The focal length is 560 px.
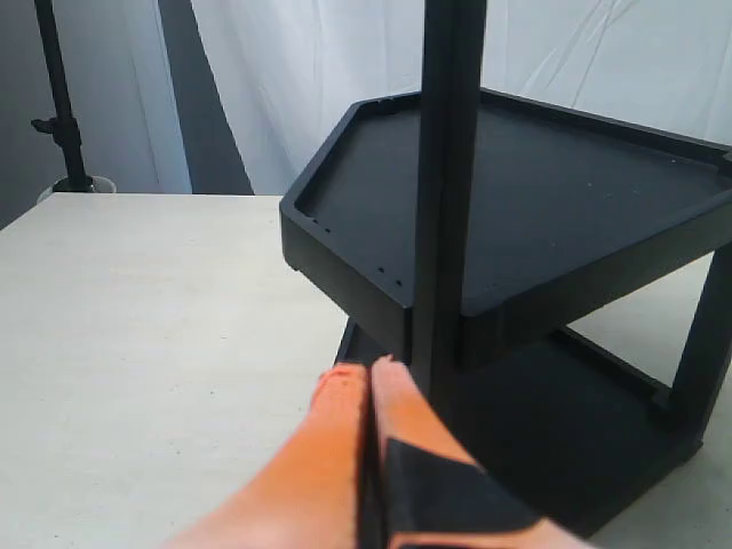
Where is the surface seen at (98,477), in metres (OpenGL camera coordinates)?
(-0.161, -0.139, -0.347)

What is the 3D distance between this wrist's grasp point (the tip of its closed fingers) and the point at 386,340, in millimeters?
121

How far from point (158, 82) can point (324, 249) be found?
867 millimetres

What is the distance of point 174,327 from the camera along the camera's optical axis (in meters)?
0.481

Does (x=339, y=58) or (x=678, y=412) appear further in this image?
(x=339, y=58)

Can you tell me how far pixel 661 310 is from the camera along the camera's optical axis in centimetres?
49.5

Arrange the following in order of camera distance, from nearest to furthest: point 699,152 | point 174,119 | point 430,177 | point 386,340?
point 430,177
point 386,340
point 699,152
point 174,119

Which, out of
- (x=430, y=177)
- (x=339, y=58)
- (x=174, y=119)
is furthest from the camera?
(x=174, y=119)

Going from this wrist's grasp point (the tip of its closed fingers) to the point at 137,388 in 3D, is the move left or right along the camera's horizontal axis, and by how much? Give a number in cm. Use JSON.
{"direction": "left", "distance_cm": 16.7}

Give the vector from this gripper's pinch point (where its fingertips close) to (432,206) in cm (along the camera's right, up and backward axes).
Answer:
(2.2, 4.7, -7.6)

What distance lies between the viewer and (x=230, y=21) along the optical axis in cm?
81.6

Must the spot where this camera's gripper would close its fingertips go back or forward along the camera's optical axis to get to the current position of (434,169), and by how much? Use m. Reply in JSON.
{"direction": "forward", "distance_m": 0.071}

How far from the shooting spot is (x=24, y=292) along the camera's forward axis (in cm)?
53.3

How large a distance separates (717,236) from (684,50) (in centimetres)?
56.0

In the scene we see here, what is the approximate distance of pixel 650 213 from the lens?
27.8 cm

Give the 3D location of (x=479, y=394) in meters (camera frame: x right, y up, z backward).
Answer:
(0.082, -0.102, -0.399)

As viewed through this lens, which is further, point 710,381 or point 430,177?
point 710,381

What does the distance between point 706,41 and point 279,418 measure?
27.34 inches

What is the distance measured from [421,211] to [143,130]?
97.2cm

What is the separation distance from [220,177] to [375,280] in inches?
35.64

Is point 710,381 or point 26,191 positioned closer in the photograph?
point 710,381

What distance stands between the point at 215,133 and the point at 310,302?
62.6cm

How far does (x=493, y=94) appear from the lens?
1.424 ft

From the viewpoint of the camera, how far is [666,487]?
340 mm

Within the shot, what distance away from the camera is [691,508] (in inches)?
12.89

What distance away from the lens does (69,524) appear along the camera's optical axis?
320 mm

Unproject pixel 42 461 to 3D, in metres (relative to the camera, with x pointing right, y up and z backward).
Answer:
(-0.202, -0.134, -0.358)
